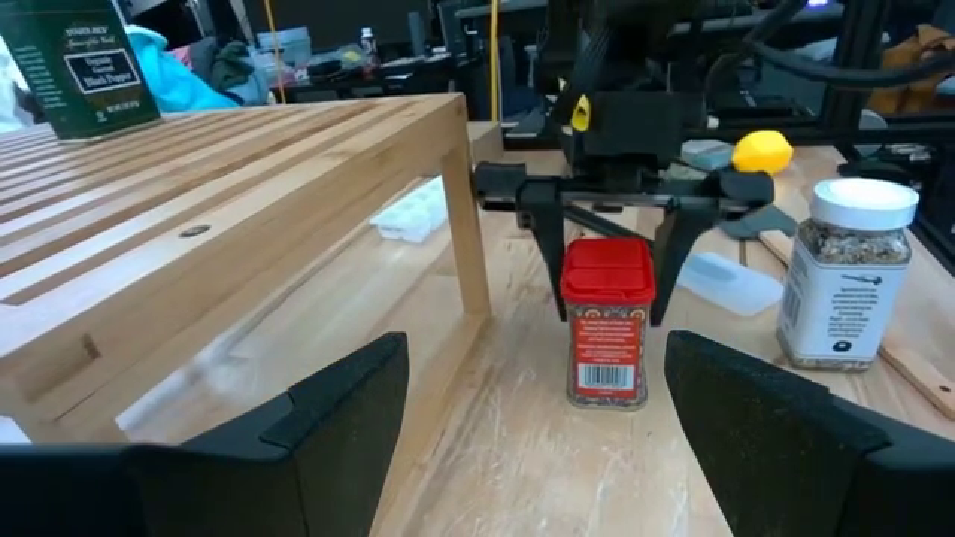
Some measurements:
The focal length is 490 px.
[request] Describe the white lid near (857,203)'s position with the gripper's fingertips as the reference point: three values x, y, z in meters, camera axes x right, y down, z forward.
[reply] (0.178, -0.054, 0.131)
